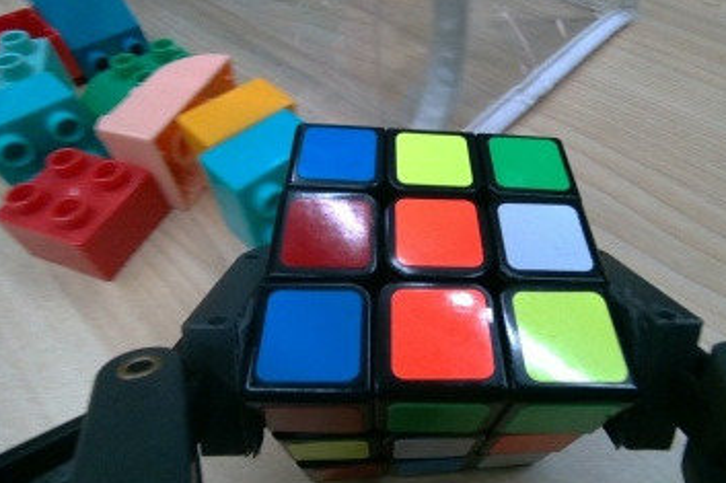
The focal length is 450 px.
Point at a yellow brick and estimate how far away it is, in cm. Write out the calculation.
Position in the image: (223, 116)
Edge pixels: (185, 135), (280, 91)
Apparent size = sqrt((280 - 185)^2 + (135 - 91)^2) = 105 px
Physical size: about 3.3 cm
Distance = focal length * physical size / apparent size = 450 * 3.3 / 105 = 14.1 cm
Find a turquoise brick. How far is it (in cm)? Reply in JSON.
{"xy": [27, 120], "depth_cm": 13.7}
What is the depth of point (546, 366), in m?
0.062
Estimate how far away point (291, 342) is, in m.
0.063
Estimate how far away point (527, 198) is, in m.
0.081
